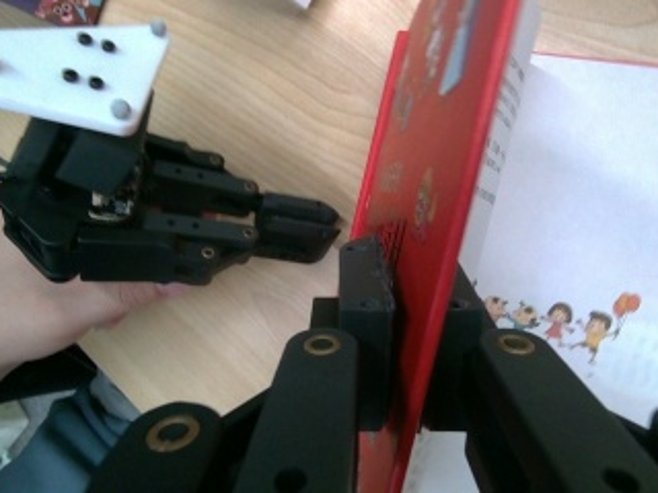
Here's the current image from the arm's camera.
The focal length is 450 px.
[request] Determine whether the point at (x=66, y=114) is positioned farther from the camera than the white page located at (x=642, y=206). Answer in JSON.
[reply] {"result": false}
[request] Determine whether the point at (x=550, y=339) is positioned farther from the camera than the point at (x=48, y=255). Answer in JSON.
[reply] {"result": true}
[request] I want to know how far the point at (x=29, y=268) is from the camera. In metres, please. Answer in JSON.
[reply] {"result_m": 0.204}
[request] What distance separates the white page located at (x=642, y=206) from the point at (x=48, y=255)? In metres, please. Answer in JSON.
[reply] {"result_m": 0.242}
[request] Say the depth of the point at (x=638, y=132). In metres, please. Answer in JSON.
[reply] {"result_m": 0.186}
[request] How far back from the lens is the point at (x=650, y=407)? In metres, please. Answer in JSON.
[reply] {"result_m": 0.188}
[request] From this vantage point, how far off is the point at (x=134, y=290)? In metres, please. Answer in JSON.
[reply] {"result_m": 0.211}
